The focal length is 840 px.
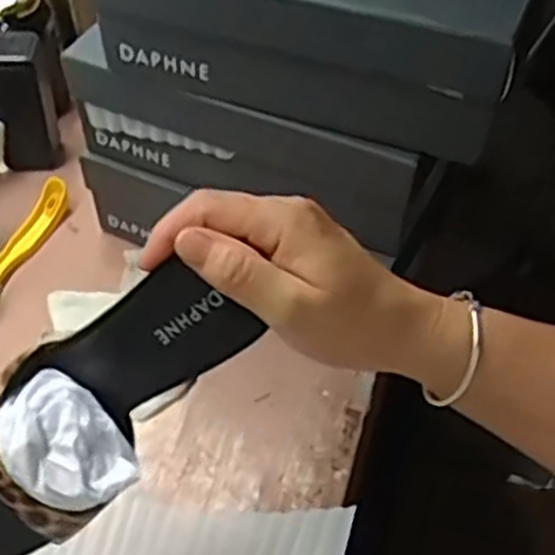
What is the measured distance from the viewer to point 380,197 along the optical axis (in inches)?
24.72

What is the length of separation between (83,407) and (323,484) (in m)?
0.271

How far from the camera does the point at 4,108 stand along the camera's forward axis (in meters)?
0.809

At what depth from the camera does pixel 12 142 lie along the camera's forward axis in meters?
0.844

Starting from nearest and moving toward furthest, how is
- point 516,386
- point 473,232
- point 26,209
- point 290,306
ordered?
point 290,306 → point 516,386 → point 26,209 → point 473,232

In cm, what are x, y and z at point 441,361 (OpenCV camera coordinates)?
(7.5, 3.9, 38.0)

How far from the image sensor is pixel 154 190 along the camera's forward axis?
28.96 inches

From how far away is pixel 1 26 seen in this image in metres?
0.837

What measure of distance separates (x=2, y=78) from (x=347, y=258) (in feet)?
1.730

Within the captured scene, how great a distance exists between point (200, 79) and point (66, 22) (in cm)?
33.6

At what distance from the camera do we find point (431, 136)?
57.4 cm

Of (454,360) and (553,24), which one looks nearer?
(454,360)

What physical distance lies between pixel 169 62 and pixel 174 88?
0.070 feet

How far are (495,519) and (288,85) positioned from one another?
0.539 meters

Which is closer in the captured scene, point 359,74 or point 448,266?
point 359,74

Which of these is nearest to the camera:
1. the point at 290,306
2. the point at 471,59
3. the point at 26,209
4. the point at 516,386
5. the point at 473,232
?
the point at 290,306

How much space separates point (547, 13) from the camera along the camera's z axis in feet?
2.964

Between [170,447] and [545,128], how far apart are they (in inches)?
24.83

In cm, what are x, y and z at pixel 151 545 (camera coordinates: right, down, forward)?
(-9.1, 19.3, 59.3)

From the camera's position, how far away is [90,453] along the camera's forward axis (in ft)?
1.343

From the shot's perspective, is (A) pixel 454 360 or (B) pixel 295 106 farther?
(B) pixel 295 106

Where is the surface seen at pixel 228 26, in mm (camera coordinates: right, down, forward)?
(-33, -167, 575)

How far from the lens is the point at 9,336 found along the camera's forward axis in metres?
0.745
